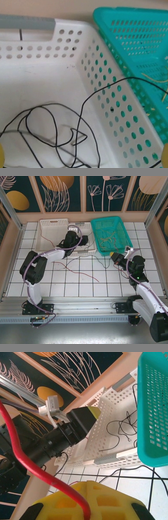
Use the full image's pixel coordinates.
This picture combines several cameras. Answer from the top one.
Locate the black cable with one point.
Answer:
[56,145]

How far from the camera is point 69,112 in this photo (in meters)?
0.25

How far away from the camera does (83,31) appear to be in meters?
0.27

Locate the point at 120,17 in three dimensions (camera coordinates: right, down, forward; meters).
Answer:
(0.061, -0.109, 0.284)

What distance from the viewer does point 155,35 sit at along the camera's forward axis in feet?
1.20

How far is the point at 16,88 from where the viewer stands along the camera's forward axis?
0.25m

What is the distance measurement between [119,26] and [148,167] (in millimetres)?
221

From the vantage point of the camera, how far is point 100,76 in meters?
0.26

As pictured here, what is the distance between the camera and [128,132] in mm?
212

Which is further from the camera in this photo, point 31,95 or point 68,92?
point 68,92

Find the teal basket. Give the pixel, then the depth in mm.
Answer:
[145, 17], 313 mm

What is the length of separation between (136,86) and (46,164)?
14.2cm

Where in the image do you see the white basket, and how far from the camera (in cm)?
(7, 84), 24.6 cm

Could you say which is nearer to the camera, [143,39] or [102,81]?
[102,81]

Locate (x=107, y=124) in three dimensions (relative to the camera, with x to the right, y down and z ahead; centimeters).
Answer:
(3.5, 5.9, 24.8)

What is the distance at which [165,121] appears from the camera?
0.17m

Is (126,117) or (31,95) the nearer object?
(126,117)

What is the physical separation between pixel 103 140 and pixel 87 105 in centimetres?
5.8

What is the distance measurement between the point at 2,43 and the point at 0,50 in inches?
0.42

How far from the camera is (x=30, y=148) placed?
20.4 cm
